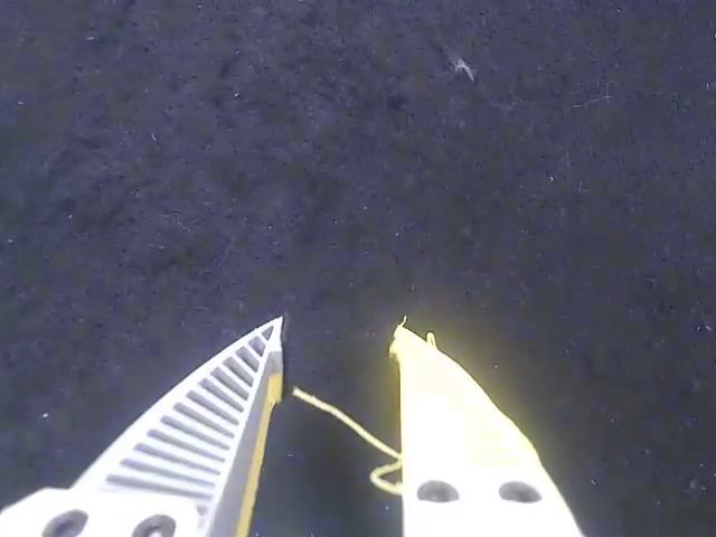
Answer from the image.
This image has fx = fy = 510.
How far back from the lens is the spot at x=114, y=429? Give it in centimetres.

15.3 centimetres

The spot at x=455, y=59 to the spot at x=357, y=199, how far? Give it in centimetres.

8.7 centimetres

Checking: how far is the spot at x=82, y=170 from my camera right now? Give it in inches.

6.9 inches

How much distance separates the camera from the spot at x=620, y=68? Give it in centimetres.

24.8 centimetres

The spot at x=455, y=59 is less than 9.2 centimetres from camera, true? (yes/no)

no

